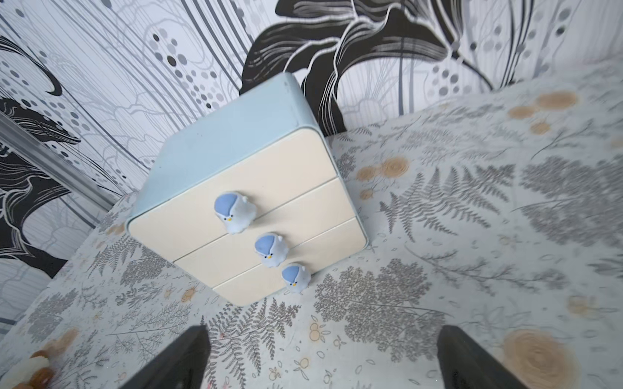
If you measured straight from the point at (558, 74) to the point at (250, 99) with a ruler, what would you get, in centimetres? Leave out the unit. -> 41.9
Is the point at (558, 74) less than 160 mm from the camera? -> No
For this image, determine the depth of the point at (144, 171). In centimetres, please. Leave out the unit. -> 64.5
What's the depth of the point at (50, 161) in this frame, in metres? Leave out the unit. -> 0.647
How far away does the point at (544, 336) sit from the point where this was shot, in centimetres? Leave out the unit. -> 17.5
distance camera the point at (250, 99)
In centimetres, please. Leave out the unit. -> 26.0
